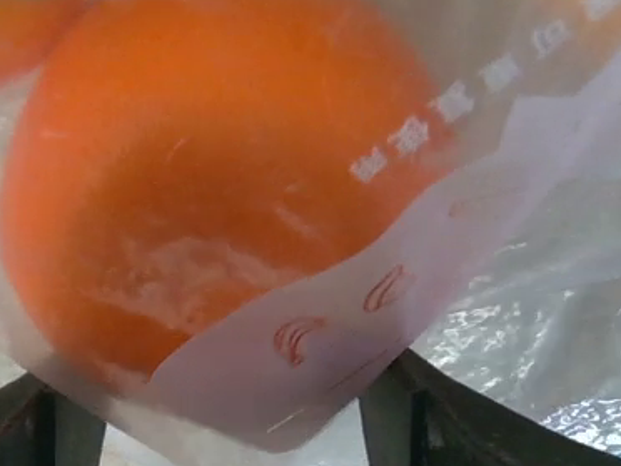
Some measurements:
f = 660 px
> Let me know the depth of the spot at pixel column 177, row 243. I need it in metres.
0.092
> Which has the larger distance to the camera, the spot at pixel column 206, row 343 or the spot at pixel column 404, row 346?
spot at pixel column 404, row 346
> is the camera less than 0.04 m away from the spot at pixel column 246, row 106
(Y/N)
N.
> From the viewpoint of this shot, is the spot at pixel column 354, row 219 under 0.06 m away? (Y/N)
N.
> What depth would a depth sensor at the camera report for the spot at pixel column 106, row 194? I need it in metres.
0.088
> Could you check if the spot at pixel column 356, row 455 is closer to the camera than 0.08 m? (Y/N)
N.
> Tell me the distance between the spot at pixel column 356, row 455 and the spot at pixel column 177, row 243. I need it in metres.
0.105
